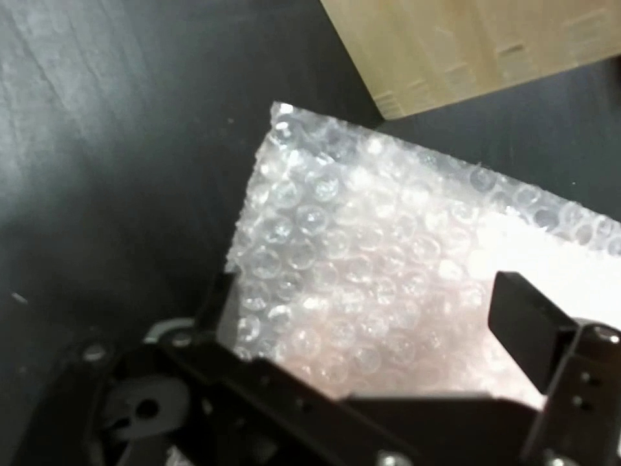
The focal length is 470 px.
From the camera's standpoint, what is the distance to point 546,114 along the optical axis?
0.214 meters

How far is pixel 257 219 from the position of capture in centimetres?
16.1

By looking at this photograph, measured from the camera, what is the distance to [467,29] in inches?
4.99

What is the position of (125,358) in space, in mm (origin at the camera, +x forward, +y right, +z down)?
(104, -42, 28)

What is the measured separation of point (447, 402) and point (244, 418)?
4.1 cm

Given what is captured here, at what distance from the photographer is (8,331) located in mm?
136

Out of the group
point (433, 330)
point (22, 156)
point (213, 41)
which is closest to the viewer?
point (22, 156)

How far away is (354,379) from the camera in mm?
175

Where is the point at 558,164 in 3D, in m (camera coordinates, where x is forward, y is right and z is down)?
(0.218, 0.108, -0.030)

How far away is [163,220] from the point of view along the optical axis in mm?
153

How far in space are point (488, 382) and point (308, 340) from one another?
80 millimetres

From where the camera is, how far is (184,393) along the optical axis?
0.113 meters

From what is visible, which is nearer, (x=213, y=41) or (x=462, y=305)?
(x=213, y=41)

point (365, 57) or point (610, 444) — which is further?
point (365, 57)

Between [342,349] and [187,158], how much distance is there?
8.7 cm

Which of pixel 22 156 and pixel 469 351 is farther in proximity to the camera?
pixel 469 351

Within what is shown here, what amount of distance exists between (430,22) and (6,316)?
0.150 m

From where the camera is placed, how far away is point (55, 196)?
0.460 ft

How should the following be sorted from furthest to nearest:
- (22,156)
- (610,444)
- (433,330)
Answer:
(433,330)
(22,156)
(610,444)

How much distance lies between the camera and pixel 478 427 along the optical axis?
0.295 ft

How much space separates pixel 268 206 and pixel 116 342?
0.072 meters

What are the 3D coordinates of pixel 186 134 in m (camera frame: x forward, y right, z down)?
(0.155, -0.041, -0.033)
